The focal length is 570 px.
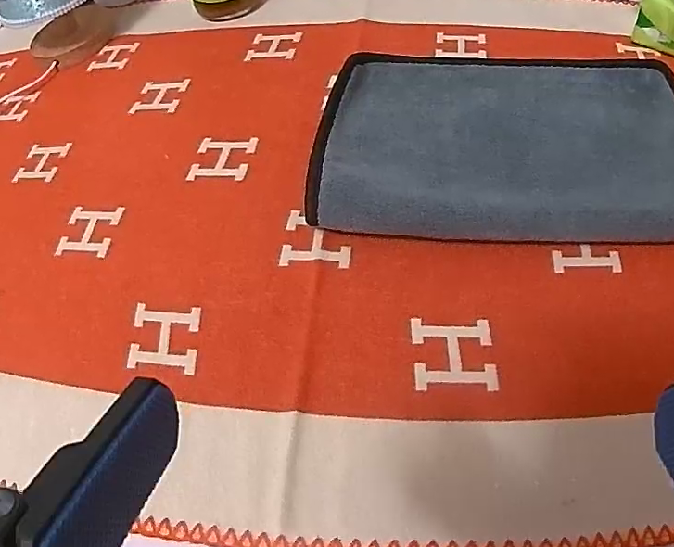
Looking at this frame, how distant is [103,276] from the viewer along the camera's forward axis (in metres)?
0.375

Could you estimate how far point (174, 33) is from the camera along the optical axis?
53.7cm

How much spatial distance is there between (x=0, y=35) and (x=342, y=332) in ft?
2.038

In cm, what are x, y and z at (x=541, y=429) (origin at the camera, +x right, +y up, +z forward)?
(10.8, -8.7, 28.7)

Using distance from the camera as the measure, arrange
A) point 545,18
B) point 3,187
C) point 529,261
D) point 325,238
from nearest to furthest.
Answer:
point 529,261
point 325,238
point 3,187
point 545,18

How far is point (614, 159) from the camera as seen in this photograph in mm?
373

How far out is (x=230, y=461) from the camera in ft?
0.975

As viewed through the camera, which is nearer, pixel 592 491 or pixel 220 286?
pixel 592 491

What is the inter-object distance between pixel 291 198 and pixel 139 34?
0.309m

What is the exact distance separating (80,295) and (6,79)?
347mm

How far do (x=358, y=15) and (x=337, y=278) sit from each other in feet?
1.004

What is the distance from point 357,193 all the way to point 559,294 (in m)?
0.140

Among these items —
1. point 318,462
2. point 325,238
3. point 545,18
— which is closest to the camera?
point 318,462

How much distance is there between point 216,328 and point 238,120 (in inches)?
7.40

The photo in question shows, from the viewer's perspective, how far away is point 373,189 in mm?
357

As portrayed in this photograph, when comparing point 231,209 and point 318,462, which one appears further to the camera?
point 231,209

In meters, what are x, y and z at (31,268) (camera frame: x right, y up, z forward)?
(-0.229, -0.001, 0.385)

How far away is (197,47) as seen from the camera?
518 mm

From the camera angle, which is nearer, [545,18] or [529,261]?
[529,261]

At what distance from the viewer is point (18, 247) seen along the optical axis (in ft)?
1.305

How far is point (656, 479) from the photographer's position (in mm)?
260

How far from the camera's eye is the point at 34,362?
0.341m

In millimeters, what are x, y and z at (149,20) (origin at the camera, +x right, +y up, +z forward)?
(-213, 269, 559)
